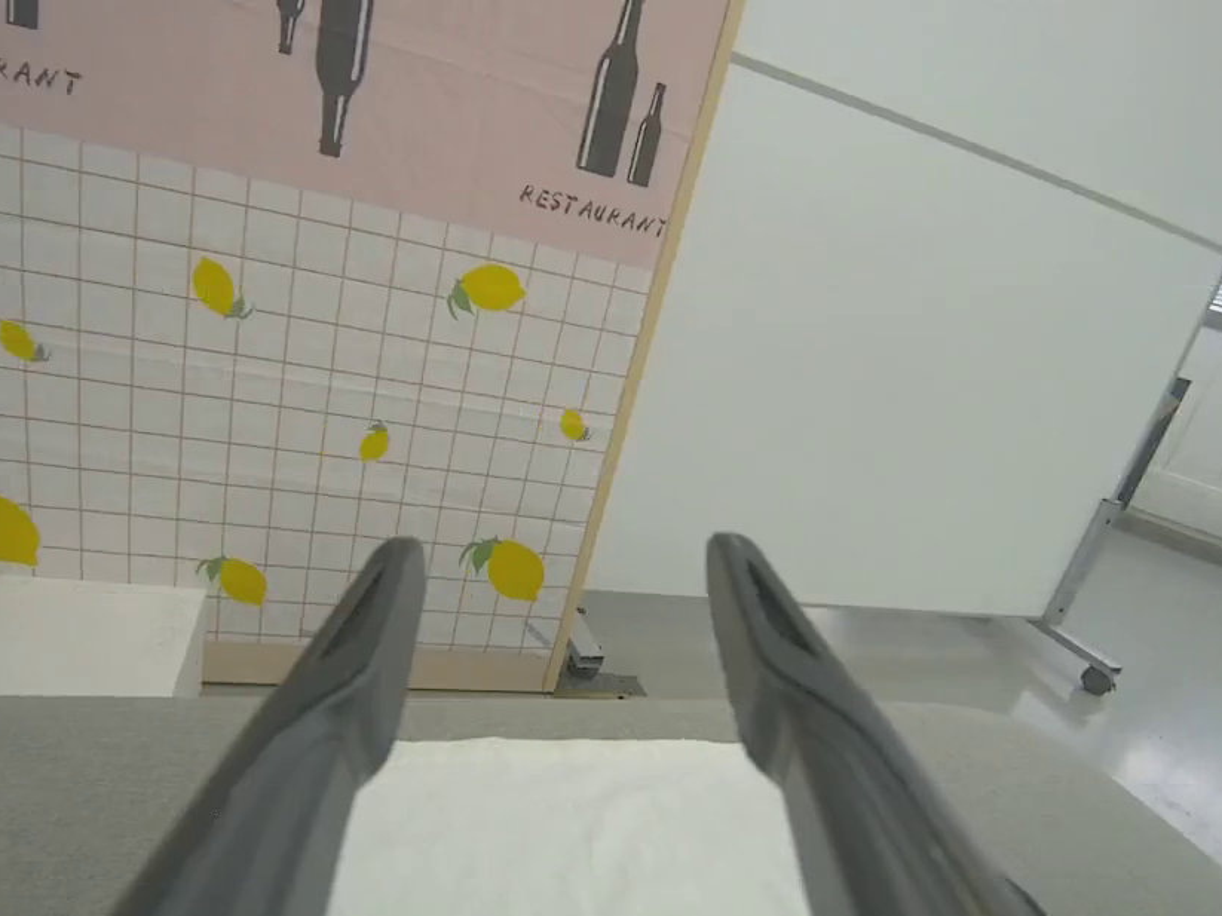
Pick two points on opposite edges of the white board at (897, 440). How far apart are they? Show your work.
Actual span ≈ 77.7 cm
Edges: (851, 602), (979, 156)
Span in pixels = √((979 - 851)² + (602 - 156)²) = 464 px
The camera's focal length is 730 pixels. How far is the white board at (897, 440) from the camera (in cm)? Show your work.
Depth = focal length × actual span / span in pixels = 730 × 77.7 / 464 = 122.2 cm
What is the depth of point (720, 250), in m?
1.040
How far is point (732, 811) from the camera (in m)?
0.410
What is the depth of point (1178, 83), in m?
1.107
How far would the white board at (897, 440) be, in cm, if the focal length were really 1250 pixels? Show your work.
Depth = focal length × actual span / span in pixels = 1250 × 77.7 / 464 = 209.3 cm
